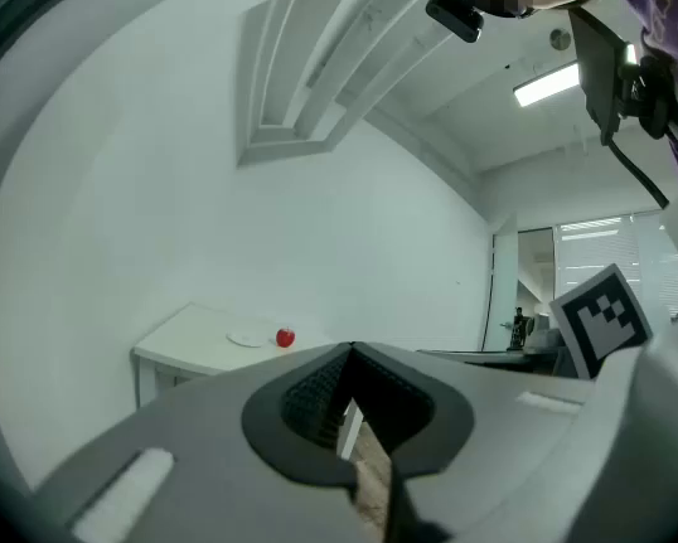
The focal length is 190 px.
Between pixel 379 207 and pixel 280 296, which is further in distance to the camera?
pixel 379 207

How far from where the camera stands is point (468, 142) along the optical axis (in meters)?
2.175

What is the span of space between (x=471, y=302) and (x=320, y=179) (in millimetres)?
2155

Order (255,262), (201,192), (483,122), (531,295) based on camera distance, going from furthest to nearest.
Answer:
1. (531,295)
2. (483,122)
3. (255,262)
4. (201,192)

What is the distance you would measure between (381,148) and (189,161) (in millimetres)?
1499

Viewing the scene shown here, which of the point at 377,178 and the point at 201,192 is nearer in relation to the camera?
the point at 201,192

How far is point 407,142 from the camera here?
1.810 meters

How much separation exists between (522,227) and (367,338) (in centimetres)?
264.8

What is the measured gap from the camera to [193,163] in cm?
46.0

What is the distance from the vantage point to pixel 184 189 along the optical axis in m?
0.477

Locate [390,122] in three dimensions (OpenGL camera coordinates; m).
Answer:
(0.544, 1.654, -1.703)

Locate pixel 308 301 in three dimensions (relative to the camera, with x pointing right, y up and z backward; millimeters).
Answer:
(-188, -185, -1158)

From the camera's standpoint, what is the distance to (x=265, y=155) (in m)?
1.041

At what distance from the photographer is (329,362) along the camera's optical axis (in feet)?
0.305

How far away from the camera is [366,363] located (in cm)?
9.7

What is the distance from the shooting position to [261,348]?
70.5 cm

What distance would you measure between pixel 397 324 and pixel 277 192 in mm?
1293

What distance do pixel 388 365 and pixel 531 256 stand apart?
3.408 metres

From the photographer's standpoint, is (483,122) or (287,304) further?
(483,122)

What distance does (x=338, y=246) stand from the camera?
1.250 meters

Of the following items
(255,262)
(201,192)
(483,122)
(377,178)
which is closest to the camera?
(201,192)

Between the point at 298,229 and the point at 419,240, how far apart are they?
1071 millimetres

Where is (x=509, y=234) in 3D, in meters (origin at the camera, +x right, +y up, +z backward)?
(2.423, 0.479, -2.072)
